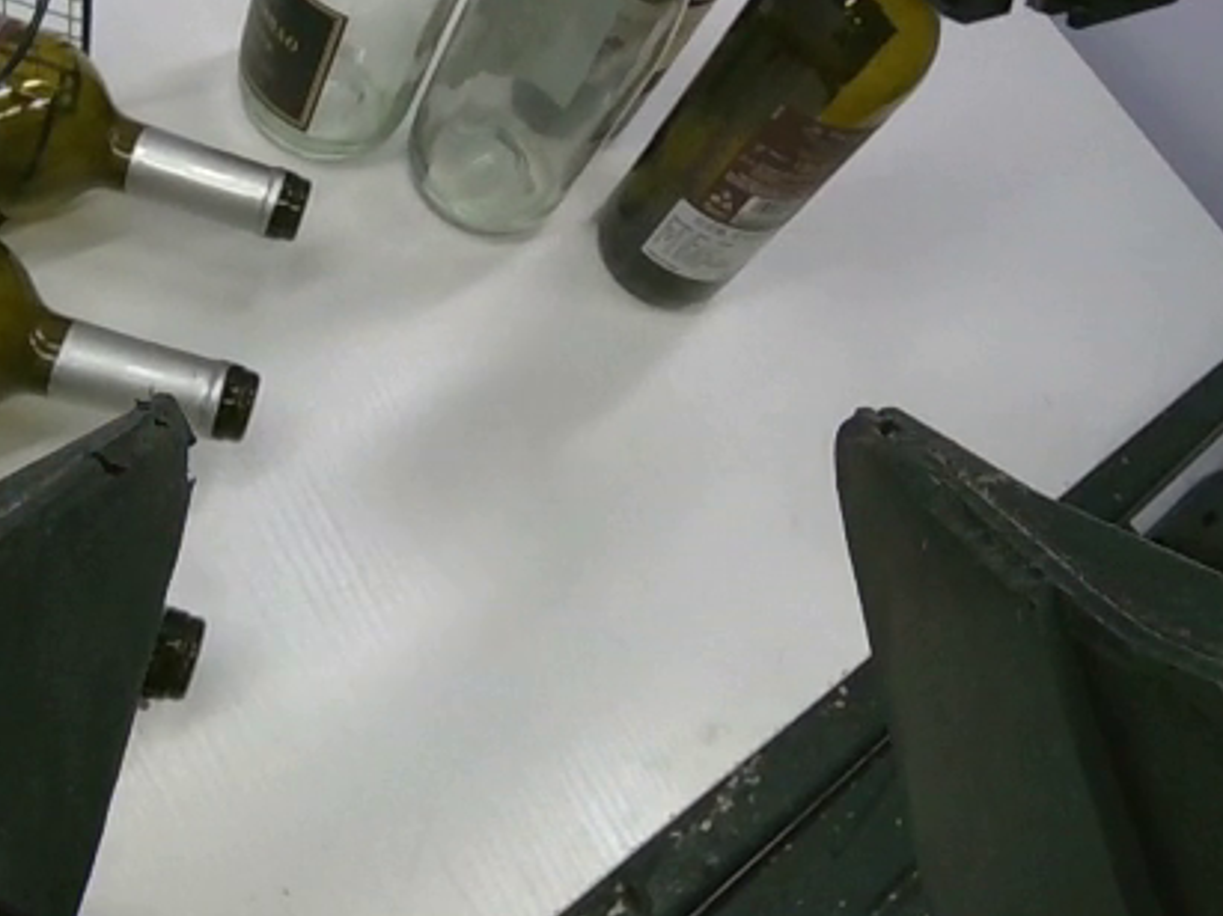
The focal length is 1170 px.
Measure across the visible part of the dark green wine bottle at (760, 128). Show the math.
Physical size ≈ 6.9 cm
Opposite edges: (701, 70), (820, 186)
Apparent size = √((820 - 701)² + (186 - 70)²) = 166 px
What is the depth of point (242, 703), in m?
0.428
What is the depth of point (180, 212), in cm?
51.2
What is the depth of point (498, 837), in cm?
44.0
